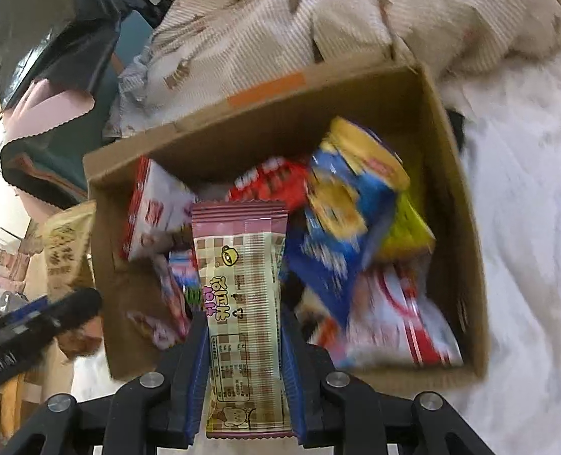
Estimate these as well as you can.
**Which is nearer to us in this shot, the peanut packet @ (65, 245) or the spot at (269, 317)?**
The spot at (269, 317)

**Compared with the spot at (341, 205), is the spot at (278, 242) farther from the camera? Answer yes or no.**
No

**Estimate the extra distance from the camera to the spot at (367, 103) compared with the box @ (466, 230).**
0.046 m

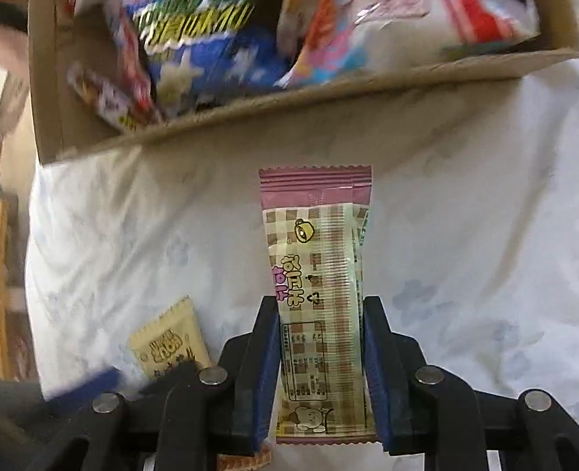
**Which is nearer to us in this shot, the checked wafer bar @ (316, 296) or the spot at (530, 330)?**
The checked wafer bar @ (316, 296)

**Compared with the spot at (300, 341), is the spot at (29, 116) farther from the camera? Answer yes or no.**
Yes

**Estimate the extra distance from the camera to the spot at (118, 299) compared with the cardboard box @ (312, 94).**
0.134 m

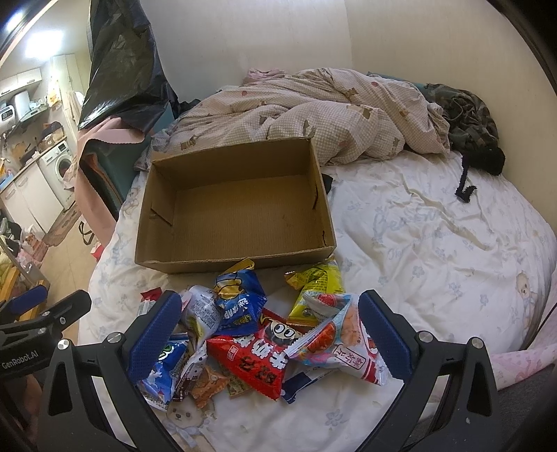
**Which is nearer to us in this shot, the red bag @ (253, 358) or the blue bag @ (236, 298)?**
The red bag

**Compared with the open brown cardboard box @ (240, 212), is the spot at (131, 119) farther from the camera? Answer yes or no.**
Yes

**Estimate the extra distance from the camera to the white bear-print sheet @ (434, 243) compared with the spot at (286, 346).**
0.097 m

